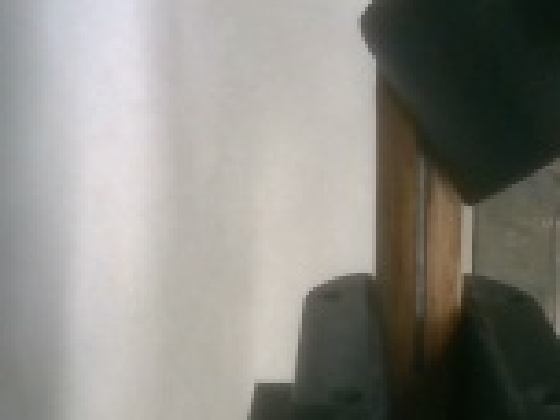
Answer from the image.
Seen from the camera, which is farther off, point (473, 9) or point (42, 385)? Point (42, 385).
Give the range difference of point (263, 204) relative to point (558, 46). Approx. 110 millimetres.
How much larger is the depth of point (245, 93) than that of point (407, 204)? Approx. 93 millimetres.
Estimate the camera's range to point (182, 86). Approx. 152 millimetres.
